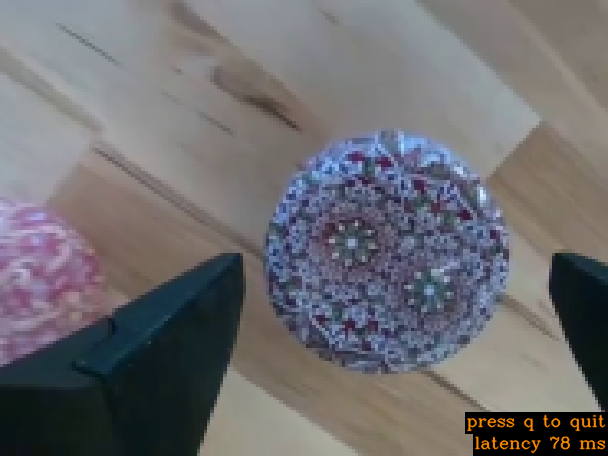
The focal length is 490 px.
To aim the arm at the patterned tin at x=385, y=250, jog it 0.2 in left and 0.0 in up.
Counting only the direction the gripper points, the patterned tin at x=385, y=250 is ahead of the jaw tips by 0.3 in.
